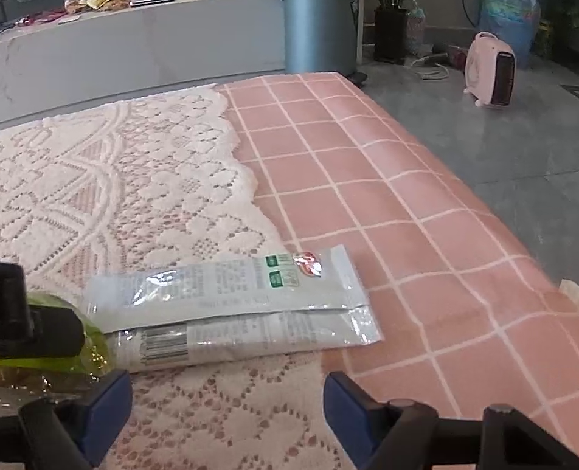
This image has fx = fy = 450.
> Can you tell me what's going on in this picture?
A gripper reaches over a pink and cream patterned cloth where shiny white packets lie, with a grey floor and a few household items behind.
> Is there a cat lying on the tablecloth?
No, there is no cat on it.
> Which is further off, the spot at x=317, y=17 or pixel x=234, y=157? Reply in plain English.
The spot at x=317, y=17, by depth.
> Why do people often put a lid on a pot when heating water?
To make it boil faster
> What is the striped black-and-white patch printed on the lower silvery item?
Barcode
